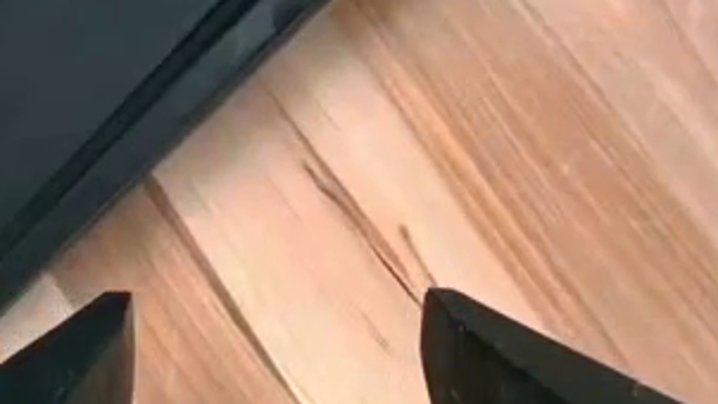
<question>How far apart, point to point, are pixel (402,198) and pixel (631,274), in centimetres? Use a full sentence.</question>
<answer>Going straight from pixel (402,198) to pixel (631,274) covers 4.4 centimetres.</answer>
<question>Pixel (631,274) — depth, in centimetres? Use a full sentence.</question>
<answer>The estimated depth of pixel (631,274) from the camera is 15.2 centimetres.</answer>
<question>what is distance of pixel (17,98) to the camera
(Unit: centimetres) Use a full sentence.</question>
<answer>The distance from the camera to pixel (17,98) is 19.0 centimetres.</answer>
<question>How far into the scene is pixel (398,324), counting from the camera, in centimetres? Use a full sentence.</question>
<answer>The camera is separated from pixel (398,324) by 16.8 centimetres.</answer>
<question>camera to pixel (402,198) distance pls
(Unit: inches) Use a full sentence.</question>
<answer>The range from the camera to pixel (402,198) is 6.4 inches.</answer>
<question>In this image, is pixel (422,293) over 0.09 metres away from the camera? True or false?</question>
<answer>true</answer>
